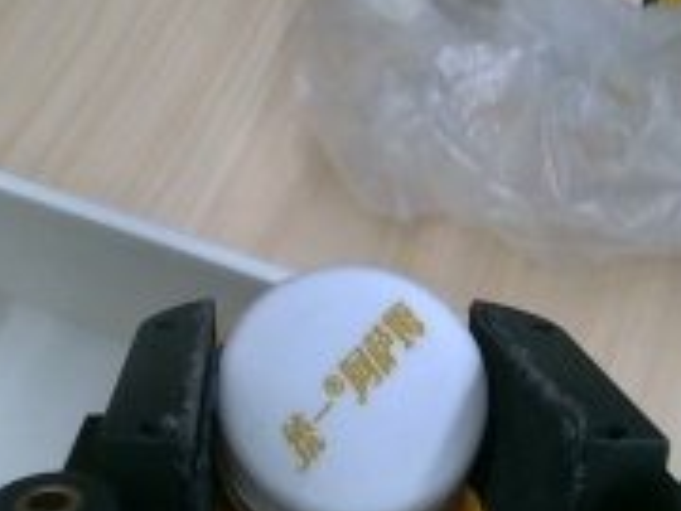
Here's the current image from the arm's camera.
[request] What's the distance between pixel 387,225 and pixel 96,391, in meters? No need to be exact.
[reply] 0.11 meters.
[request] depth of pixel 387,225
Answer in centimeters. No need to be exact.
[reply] 29 centimeters.
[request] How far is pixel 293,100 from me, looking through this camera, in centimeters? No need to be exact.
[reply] 31 centimeters.
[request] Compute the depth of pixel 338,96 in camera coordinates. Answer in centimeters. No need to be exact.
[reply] 27 centimeters.
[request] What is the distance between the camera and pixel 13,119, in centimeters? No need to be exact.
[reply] 30 centimeters.
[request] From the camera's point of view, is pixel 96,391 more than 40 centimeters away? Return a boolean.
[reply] False
